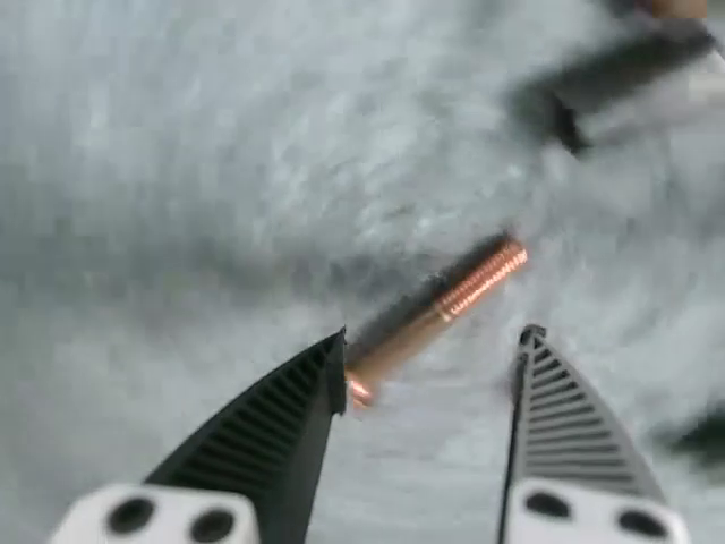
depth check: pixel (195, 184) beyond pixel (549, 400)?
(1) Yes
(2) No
1

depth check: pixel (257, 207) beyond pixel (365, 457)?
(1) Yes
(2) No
2

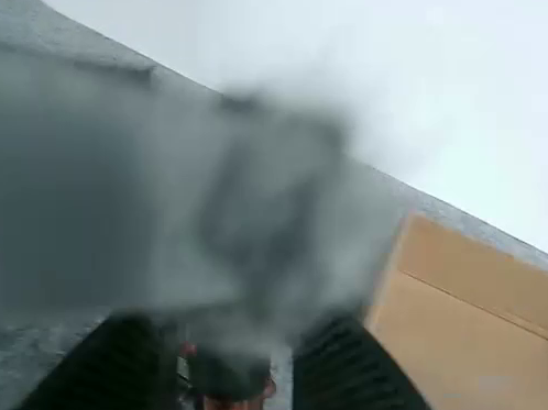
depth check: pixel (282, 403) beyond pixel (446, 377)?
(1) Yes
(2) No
2

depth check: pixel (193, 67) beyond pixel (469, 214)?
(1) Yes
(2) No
1

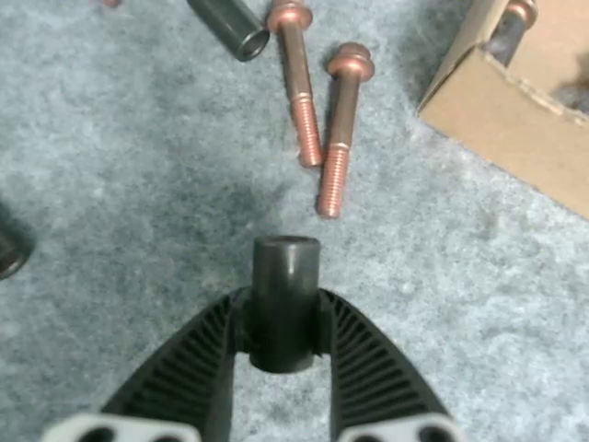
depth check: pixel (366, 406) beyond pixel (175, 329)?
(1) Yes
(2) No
2

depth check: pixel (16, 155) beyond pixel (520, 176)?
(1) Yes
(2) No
2

